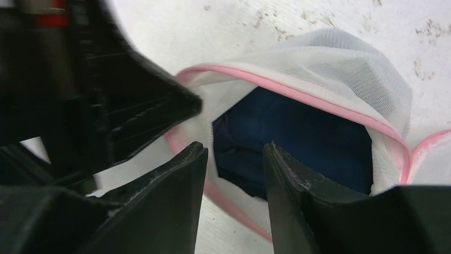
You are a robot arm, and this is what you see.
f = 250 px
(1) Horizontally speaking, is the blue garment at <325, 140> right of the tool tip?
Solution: yes
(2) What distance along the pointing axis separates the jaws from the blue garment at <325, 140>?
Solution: 34 millimeters
